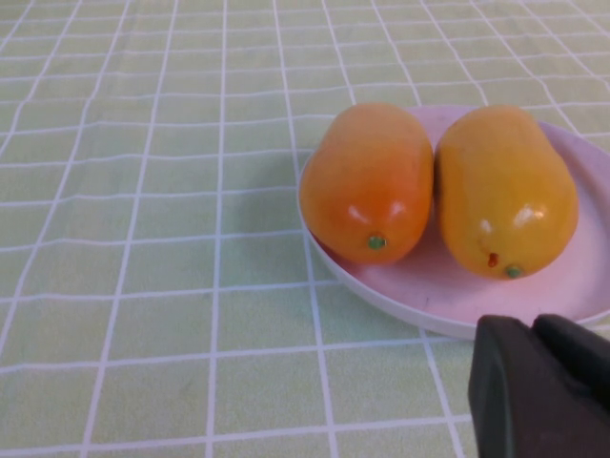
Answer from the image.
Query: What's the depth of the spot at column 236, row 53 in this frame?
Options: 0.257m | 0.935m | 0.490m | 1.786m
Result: 0.490m
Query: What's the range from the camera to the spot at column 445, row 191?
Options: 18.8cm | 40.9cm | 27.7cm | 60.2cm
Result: 27.7cm
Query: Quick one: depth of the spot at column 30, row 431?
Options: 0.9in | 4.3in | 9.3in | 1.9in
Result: 9.3in
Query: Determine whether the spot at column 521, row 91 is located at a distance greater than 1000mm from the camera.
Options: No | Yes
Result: No
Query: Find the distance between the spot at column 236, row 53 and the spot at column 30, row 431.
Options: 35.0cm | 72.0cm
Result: 35.0cm
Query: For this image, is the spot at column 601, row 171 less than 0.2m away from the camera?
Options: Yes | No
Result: No
